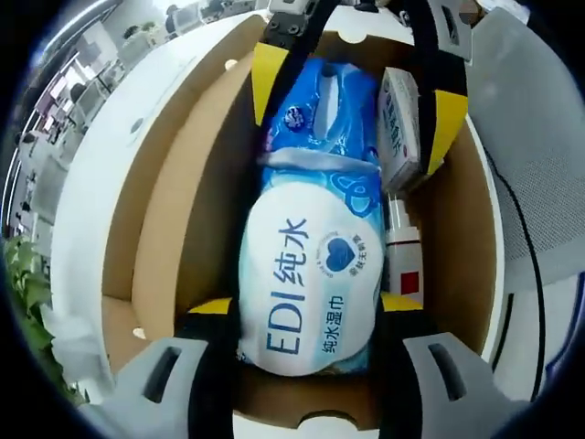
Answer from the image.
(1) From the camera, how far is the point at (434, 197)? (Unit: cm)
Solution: Close to 12.9 cm.
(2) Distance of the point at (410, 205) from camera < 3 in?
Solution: nope
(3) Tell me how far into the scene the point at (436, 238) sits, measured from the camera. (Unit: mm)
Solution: It's 121 mm away.
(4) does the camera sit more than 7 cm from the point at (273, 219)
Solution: yep
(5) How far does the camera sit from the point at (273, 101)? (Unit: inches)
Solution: Roughly 3.6 in from the viewpoint.
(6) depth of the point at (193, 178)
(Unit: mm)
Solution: I'd say 89 mm.
